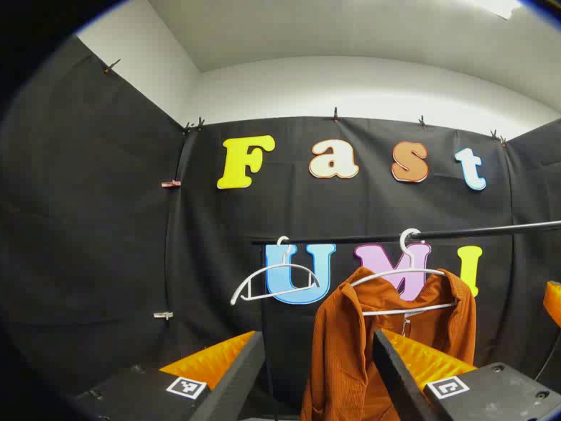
How far from the camera would you say the spot at pixel [238, 202] is? Reply in plain English.
About 1098 millimetres.
Looking at this photo, what's the depth of the spot at pixel [284, 272]? Reply in plain English.
It's roughly 955 millimetres from the lens.
Is the spot at pixel [288, 111] or the spot at pixel [297, 220] the nearer one? Reply in plain English.
The spot at pixel [297, 220], by the look of it.
Is the separation between the spot at pixel [300, 221] and the camera under 2000 millimetres?
yep
What's the depth of the spot at pixel [275, 160] in this frame? Reply in plain English.
1123 millimetres.
